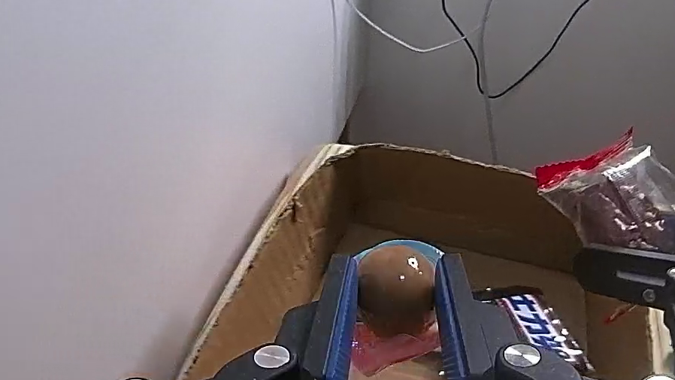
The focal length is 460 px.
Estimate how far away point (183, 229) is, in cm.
23.4
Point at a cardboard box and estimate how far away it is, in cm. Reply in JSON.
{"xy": [357, 197], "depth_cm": 28.1}
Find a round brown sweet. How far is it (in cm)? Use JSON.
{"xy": [395, 275], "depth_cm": 11.4}
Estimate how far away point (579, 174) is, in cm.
17.2
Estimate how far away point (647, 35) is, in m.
0.56
